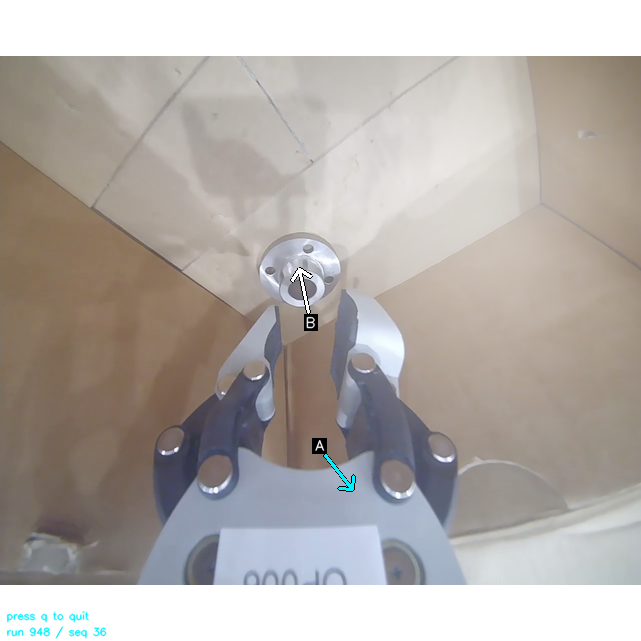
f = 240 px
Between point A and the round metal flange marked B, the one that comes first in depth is point A.
